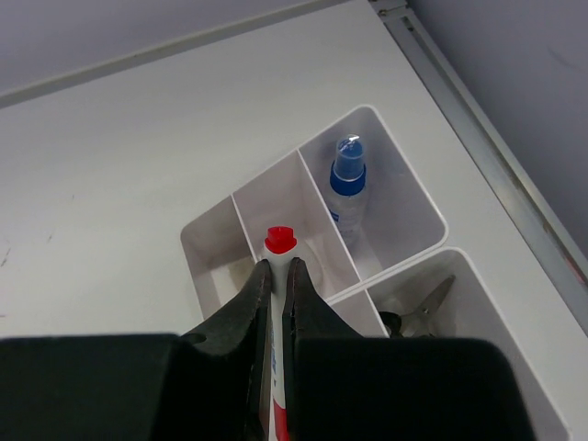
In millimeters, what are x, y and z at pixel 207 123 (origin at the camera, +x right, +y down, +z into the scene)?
(-94, -105, 382)

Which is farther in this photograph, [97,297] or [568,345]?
[97,297]

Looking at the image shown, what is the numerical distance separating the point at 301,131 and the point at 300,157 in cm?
15.4

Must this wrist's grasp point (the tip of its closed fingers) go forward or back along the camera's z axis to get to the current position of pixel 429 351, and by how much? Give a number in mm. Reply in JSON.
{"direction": "back", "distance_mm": 116}

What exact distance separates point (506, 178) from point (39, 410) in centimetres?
40.1

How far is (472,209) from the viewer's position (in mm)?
329

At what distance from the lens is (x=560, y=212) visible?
0.343 metres

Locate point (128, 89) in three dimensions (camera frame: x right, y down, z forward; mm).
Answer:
(-190, -151, 407)

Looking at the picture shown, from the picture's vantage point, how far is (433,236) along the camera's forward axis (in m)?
0.194

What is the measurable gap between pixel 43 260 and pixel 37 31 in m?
0.255

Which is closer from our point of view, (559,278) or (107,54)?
(559,278)

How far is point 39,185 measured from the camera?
1.196 feet

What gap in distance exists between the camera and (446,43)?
425 millimetres

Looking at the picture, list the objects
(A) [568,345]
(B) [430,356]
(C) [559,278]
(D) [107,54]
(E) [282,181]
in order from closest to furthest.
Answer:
(B) [430,356] → (E) [282,181] → (A) [568,345] → (C) [559,278] → (D) [107,54]

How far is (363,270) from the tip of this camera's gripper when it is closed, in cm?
17.3

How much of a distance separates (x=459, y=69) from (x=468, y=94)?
41 mm

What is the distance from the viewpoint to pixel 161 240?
334 millimetres

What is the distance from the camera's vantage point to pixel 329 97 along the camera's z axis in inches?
15.21

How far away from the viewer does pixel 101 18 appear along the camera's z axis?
1.320ft

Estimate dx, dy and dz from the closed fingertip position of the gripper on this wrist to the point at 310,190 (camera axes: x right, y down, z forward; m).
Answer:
(0.014, -0.040, 0.086)

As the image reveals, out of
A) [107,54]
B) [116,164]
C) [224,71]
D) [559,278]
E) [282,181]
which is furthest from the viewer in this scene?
[107,54]

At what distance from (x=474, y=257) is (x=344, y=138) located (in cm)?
18.3

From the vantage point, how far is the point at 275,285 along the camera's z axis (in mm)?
114

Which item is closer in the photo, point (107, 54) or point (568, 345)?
point (568, 345)

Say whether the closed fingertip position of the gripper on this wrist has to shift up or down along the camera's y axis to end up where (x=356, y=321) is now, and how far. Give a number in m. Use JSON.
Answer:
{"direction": "down", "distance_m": 0.038}

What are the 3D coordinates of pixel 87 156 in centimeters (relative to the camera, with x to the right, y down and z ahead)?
(-21.7, -6.9, 37.5)

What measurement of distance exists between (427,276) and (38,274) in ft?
1.097
